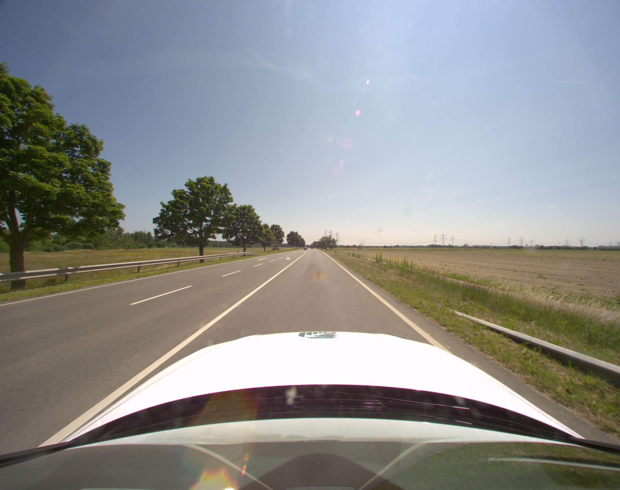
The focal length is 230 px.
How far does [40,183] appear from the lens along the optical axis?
27.7 feet

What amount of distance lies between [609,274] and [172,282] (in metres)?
34.9

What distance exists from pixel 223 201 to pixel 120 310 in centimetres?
2391

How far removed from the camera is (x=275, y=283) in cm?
952

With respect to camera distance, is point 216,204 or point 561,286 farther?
point 216,204

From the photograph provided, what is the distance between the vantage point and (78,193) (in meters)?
9.64

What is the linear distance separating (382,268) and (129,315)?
12778 mm

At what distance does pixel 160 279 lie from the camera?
38.3 ft

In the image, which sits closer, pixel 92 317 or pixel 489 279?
pixel 92 317

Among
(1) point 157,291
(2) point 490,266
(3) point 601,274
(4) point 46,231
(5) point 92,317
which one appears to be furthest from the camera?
(2) point 490,266

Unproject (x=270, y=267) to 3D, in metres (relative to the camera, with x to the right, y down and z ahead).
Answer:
(-3.23, 1.73, 17.12)

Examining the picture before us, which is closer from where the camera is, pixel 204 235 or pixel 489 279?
pixel 489 279

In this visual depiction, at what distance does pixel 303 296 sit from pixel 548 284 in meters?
18.5

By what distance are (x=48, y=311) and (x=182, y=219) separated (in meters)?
21.0

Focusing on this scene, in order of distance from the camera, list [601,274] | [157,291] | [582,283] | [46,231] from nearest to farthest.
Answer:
[157,291] → [46,231] → [582,283] → [601,274]

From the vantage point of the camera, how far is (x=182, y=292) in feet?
26.3

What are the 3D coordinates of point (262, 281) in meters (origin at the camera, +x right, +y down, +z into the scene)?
(-2.24, 1.63, 9.98)

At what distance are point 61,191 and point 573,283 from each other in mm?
29222

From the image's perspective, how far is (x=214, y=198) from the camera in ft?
87.9

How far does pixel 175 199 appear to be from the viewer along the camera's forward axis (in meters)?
23.2

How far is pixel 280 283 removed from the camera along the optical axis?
9.59 metres

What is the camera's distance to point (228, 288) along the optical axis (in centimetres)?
851

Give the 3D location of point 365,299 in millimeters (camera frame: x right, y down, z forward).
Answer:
(1433, 1544, 6524)
